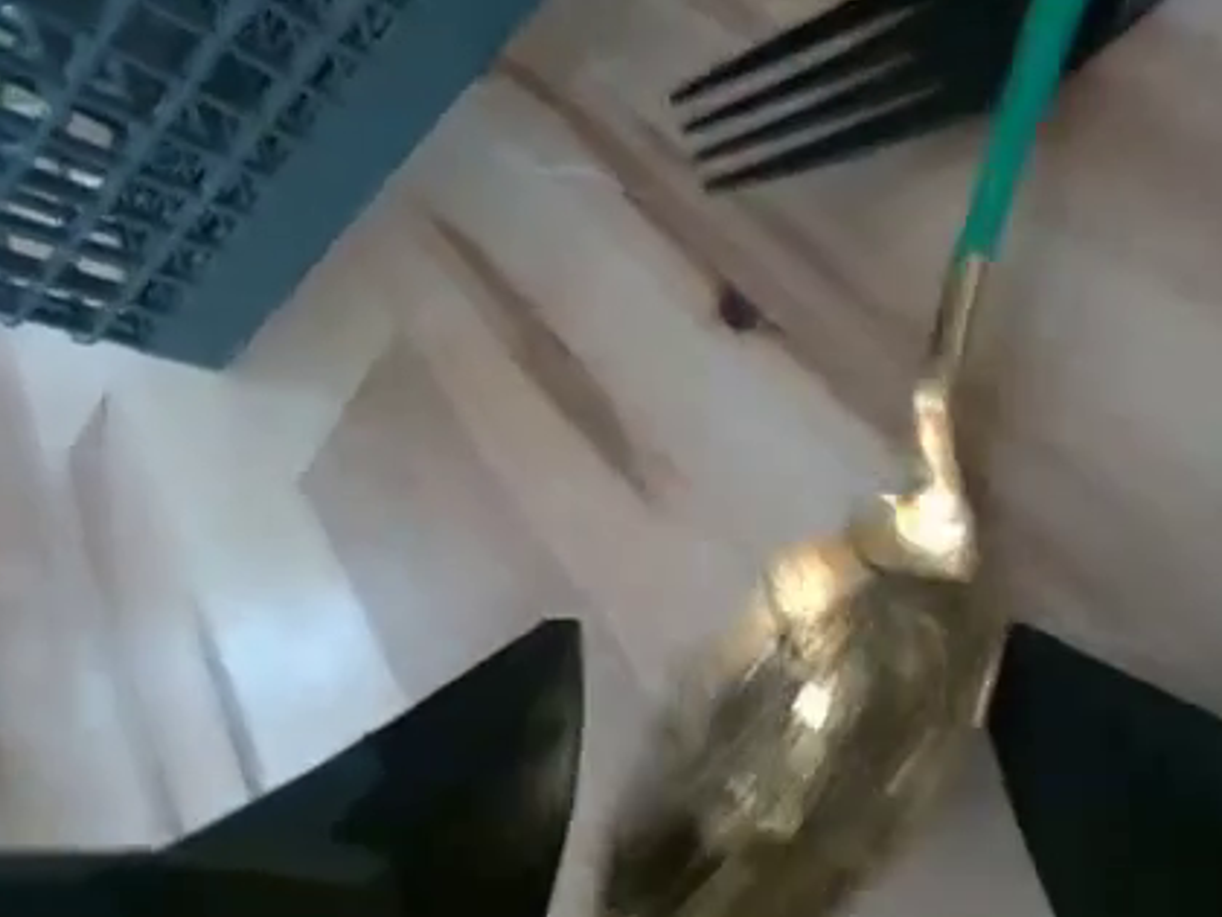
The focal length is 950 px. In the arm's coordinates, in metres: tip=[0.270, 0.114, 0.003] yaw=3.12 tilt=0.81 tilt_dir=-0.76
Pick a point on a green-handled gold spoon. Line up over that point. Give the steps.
Green-handled gold spoon: pixel (830, 708)
Where the gripper would land: (842, 663)
Gap right in the image ≈ -0.002 m
Gap up in the image ≈ -0.006 m
Image right, in the arm's axes = (cos(yaw), sin(yaw)) = (cos(3.12), sin(3.12)) = (-1.000, 0.022)
Image up, in the arm's axes = (-sin(yaw), cos(yaw)) = (-0.022, -1.000)
Move = gap right × image right + gap up × image up = -0.002 × (-1.000, 0.022) + (-0.006) × (-0.022, -1.000) = (0.002, 0.006) m
Goal = tip + move = (0.270, 0.114) + (0.002, 0.006) = (0.272, 0.120) m
Distance to move = √(0.002² + 0.006²) = 0.006 m
Lined up before moving (within 0.02 m)? 0.006 < 0.02, so yes
